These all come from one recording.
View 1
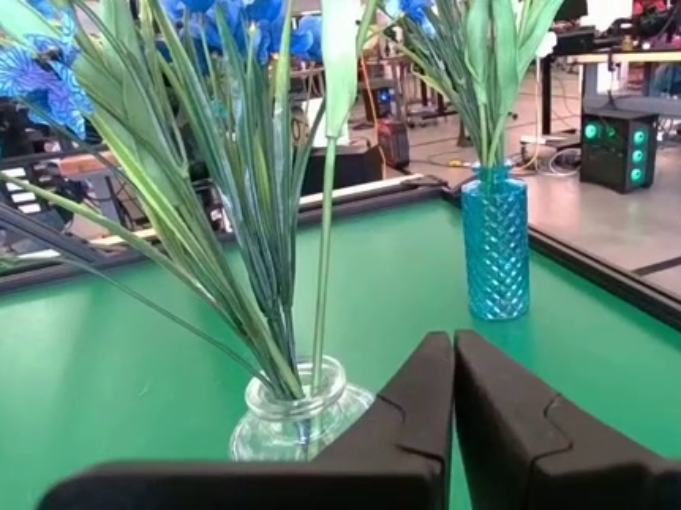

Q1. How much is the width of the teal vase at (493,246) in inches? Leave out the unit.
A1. 2.1

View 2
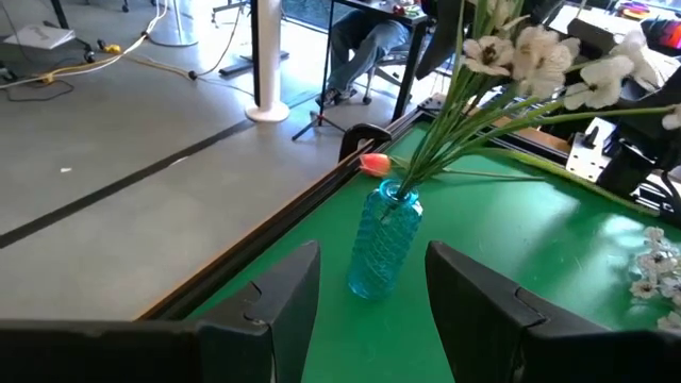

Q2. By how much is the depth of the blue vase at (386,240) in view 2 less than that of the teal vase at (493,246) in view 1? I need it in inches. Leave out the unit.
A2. 4.7

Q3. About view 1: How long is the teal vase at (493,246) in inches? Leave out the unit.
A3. 5.2

